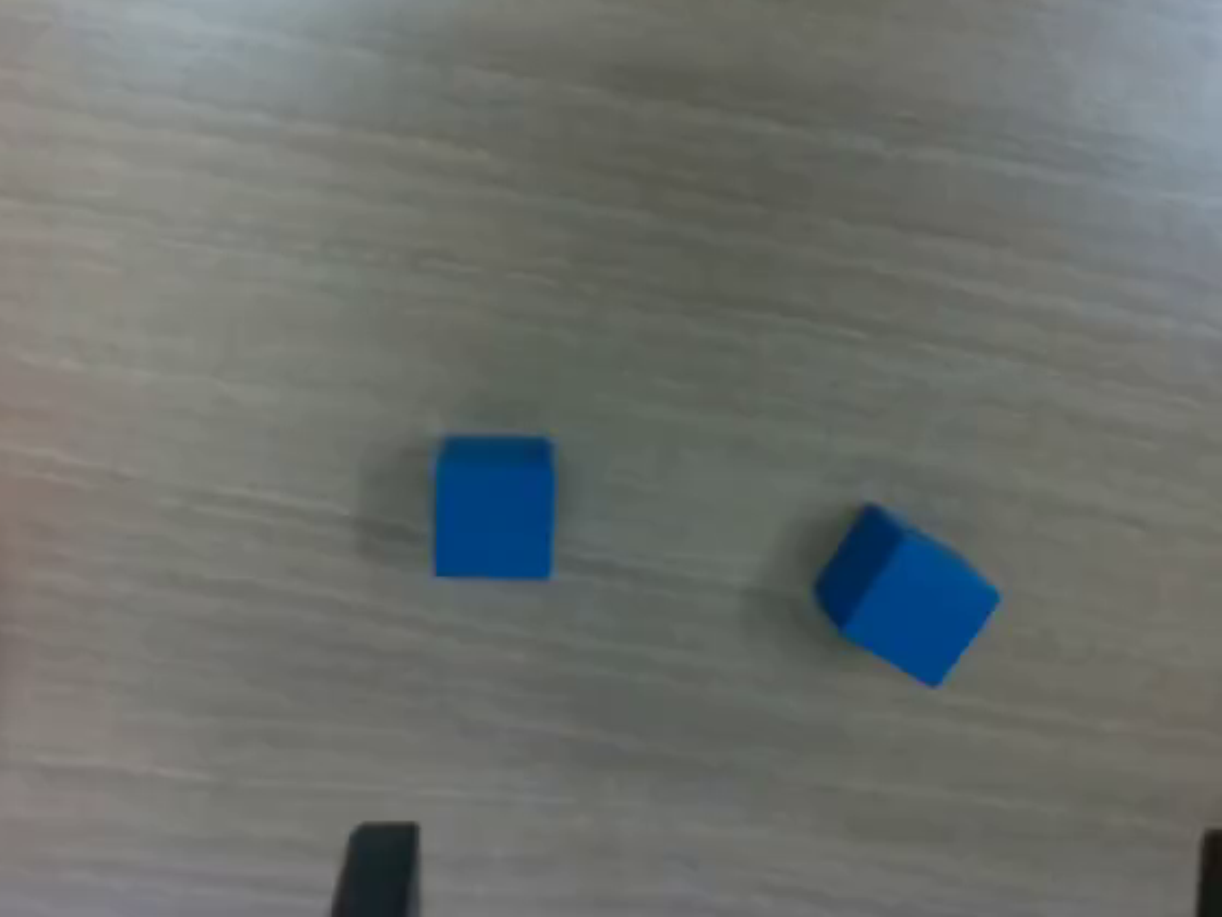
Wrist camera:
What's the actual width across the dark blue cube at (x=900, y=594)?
0.034 m
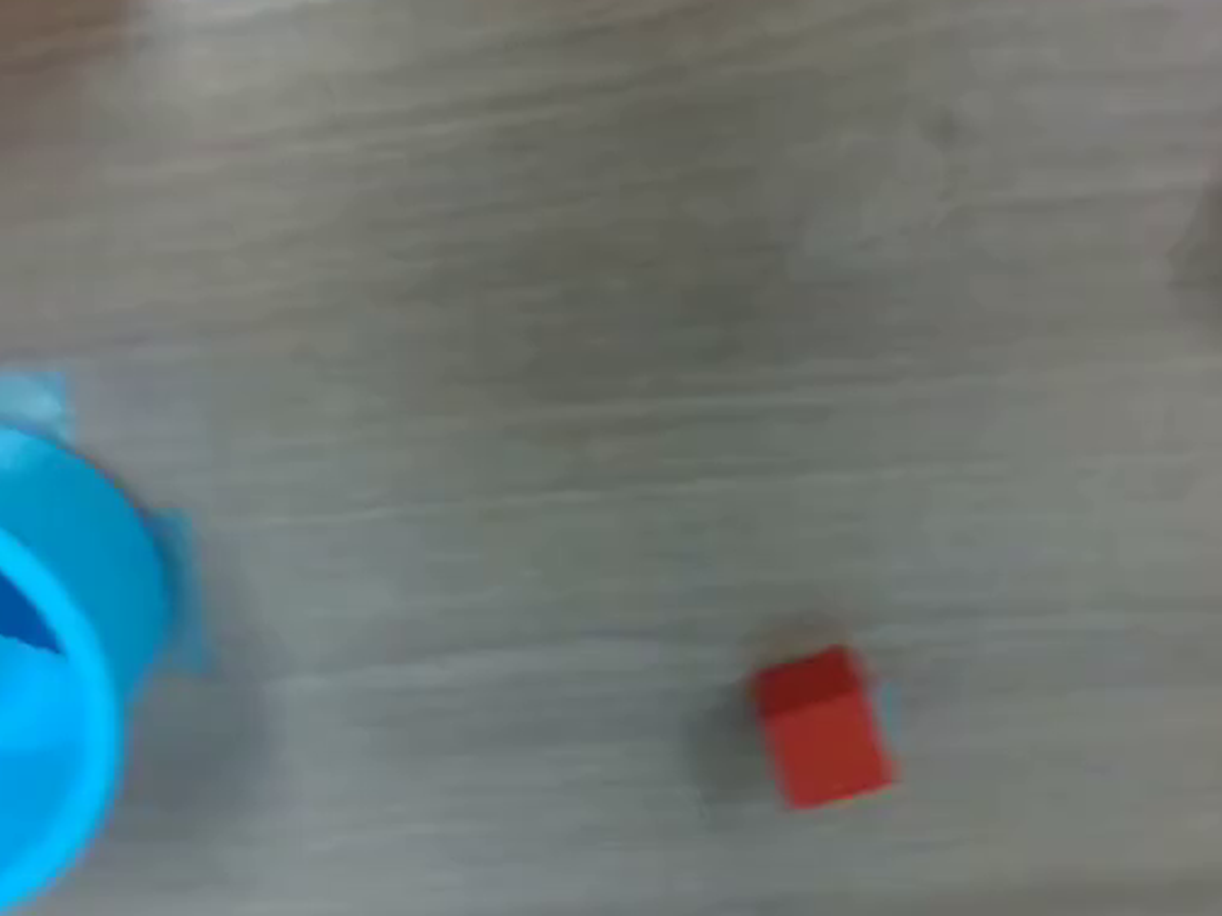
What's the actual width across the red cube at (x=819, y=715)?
0.025 m
